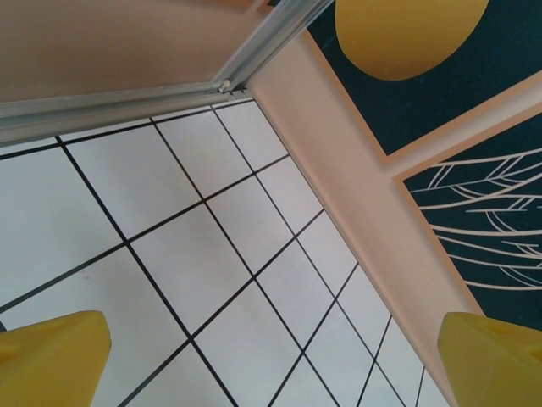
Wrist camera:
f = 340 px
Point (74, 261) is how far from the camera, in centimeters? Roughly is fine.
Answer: It's 25 cm away.
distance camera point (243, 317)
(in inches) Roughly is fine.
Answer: It's about 13 in away.
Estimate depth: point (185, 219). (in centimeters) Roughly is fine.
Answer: 34 cm or so.
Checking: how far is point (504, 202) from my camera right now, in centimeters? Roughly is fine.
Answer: 43 cm.
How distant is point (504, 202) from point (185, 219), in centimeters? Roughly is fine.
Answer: Approximately 40 cm.
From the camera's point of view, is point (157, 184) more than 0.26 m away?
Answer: Yes
